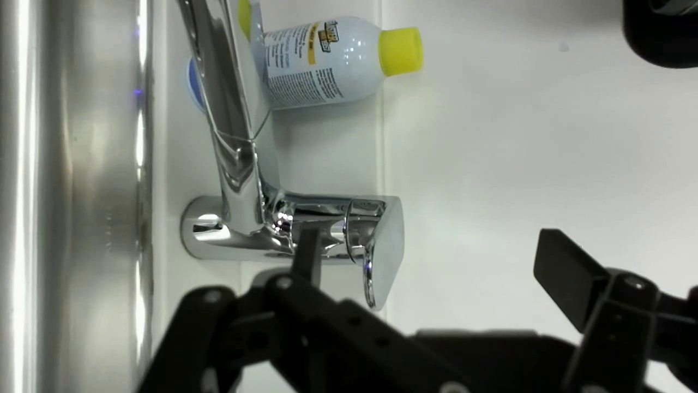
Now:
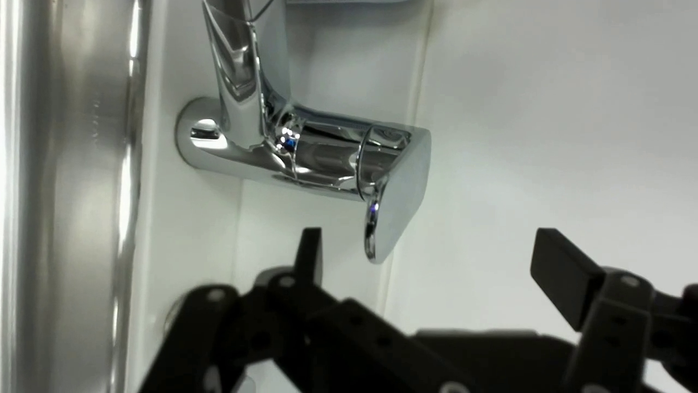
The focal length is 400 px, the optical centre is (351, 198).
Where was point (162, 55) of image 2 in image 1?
[165, 167]
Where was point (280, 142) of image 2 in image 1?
[278, 225]
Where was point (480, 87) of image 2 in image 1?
[433, 155]
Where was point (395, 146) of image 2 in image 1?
[374, 214]
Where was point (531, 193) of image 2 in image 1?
[492, 235]
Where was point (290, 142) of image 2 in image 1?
[286, 224]
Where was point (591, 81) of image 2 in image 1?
[517, 140]
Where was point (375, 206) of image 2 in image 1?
[369, 264]
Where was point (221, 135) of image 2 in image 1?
[224, 226]
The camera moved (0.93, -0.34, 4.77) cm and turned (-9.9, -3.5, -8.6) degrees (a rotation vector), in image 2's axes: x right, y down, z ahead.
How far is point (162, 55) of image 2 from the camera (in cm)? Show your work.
Match in image 1: (165, 167)
Lens distortion: small
Without the rotation = (165, 167) rotated by (9.9, 3.5, 8.6) degrees = (200, 71)
Parallax in x = 200 - 162 = 38 px
Pixels from centre = 200 - 351 = -151 px
Depth = (focal length * move right - pixels from centre * move ahead) / parallax = (400 * 0.93 - (-151) * 4.77) / 38 = (372 - (-720.27)) / 38 = 1092.27 / 38 = 28.7 cm
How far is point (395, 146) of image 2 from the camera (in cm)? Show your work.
Match in image 1: (374, 214)
Lens distortion: small
Without the rotation = (374, 214) rotated by (9.9, 3.5, 8.6) degrees = (401, 150)
Parallax in x = 401 - 395 = 6 px, too small to triangulate
Depth by eye: about 23.8 cm
